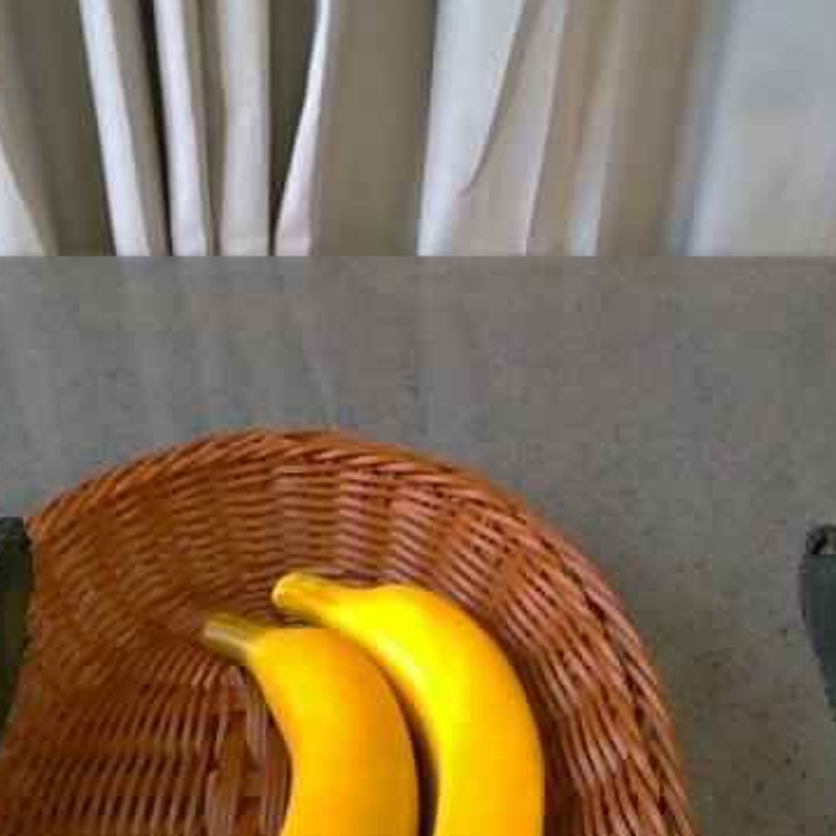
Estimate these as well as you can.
wrist-cam vertical offset from the tool axis to the wicker basket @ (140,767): 8.6in down
left/right shift for the wicker basket: 3.1in left
the wicker basket ahead of fingertips along the gripper's axis: 5.0in
